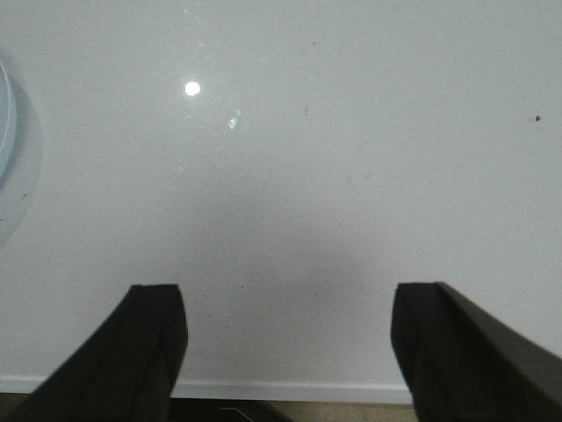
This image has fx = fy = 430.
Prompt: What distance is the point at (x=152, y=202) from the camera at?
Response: 29.0 centimetres.

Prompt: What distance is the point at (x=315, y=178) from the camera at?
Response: 28.8 centimetres.

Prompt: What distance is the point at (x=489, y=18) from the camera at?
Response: 31.3 centimetres.

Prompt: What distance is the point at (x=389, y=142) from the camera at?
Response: 29.1 centimetres.

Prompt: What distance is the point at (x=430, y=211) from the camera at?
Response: 27.7 centimetres.

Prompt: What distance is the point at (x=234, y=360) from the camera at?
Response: 26.0 centimetres.

